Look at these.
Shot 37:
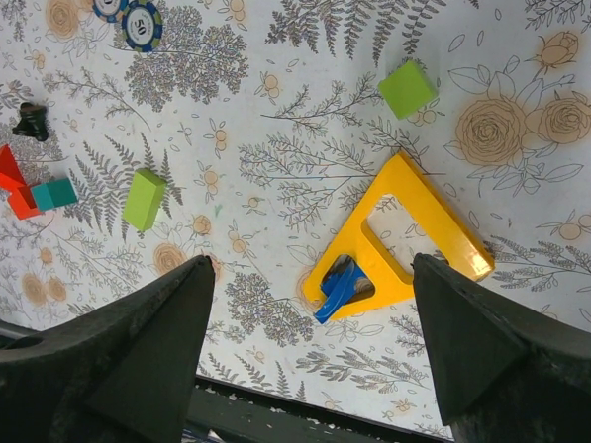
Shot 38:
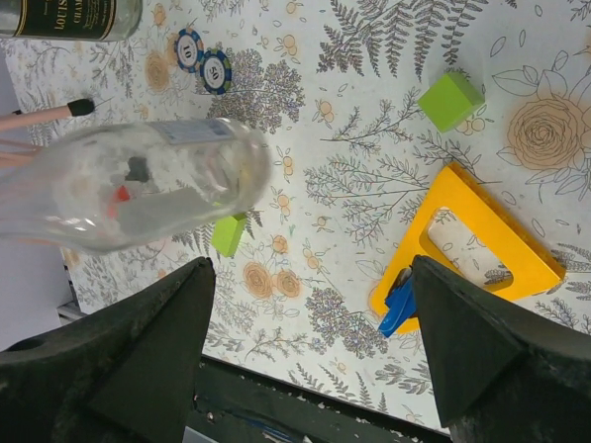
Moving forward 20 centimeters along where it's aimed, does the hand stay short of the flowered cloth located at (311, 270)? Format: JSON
{"result": false}
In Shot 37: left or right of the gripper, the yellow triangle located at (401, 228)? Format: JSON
{"result": "right"}
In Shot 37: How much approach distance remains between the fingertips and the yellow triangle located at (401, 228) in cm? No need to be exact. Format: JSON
{"result_cm": 10}
